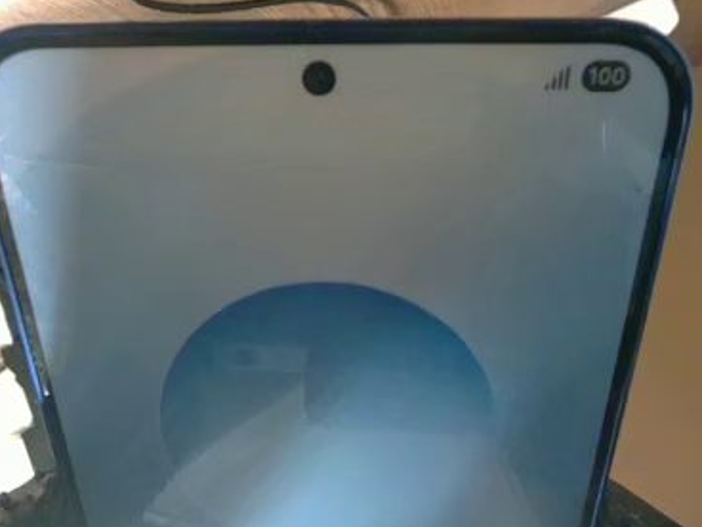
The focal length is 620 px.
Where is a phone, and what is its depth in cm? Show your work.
Pixel: (329, 212)
Edges: (16, 326), (641, 326)
Size in pixels = 641 − 16 = 625 px
Actual size ≈ 7.5 cm
Depth = focal length × actual size ÷ size in pixels = 620 × 7.5 ÷ 625 = 7.4 cm
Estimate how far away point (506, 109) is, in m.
0.063
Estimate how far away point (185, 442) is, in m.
0.081
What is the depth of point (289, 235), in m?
0.069
